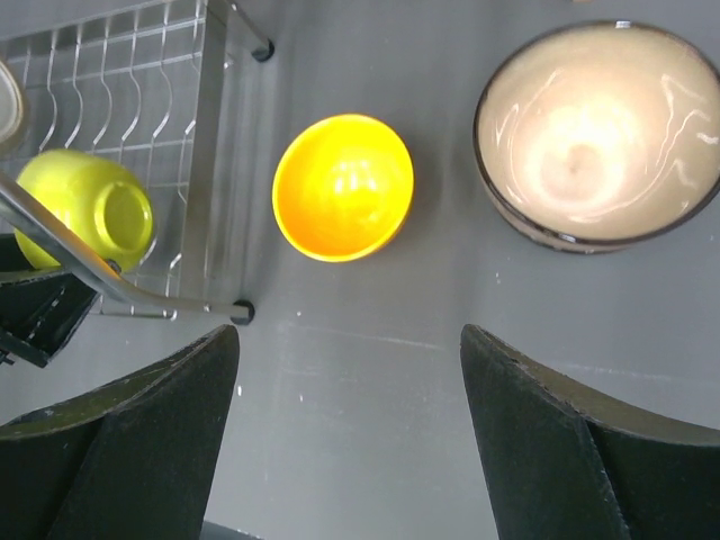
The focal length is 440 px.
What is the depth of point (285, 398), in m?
0.380
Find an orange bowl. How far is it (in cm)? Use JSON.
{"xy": [343, 186], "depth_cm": 36.1}
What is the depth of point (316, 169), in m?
0.355
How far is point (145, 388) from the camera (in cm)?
8.9
